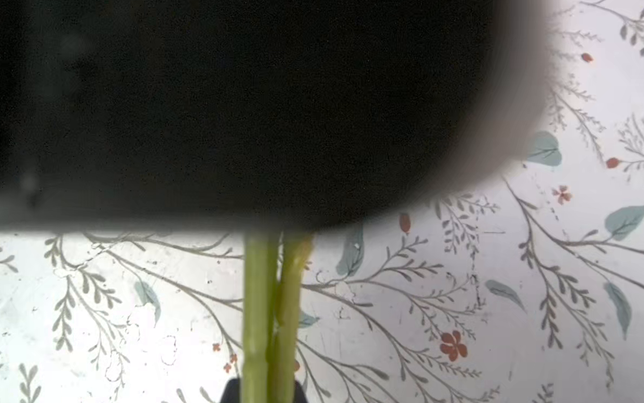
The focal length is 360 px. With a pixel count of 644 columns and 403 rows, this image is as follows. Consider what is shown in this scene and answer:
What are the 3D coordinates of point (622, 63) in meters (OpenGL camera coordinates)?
(0.179, 0.079, -0.253)

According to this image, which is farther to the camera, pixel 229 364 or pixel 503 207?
pixel 503 207

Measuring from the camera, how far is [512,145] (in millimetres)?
227

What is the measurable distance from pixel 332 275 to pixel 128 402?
0.377 ft

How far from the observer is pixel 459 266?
0.209m

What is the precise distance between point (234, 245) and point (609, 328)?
20.5cm

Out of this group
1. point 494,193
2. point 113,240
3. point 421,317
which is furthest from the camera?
point 494,193

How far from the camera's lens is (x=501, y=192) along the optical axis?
22.1 centimetres

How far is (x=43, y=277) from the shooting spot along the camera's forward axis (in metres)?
0.159

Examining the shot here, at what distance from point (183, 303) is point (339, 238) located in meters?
0.086

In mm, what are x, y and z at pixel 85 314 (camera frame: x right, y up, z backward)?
(-116, -52, -162)

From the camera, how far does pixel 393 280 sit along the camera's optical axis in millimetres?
200

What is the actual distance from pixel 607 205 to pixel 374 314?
5.82 inches

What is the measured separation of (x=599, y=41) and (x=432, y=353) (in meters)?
0.205

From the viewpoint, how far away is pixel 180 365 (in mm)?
169

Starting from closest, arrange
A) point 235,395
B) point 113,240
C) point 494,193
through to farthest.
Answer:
point 235,395, point 113,240, point 494,193

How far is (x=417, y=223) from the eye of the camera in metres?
0.207

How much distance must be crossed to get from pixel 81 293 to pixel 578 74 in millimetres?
304

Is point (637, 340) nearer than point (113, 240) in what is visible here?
No

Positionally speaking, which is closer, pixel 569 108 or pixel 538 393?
pixel 538 393

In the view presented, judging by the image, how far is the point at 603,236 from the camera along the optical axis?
0.231 m

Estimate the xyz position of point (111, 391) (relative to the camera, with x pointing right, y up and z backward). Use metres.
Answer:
(-0.101, -0.085, -0.160)

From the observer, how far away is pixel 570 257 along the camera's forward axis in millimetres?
224
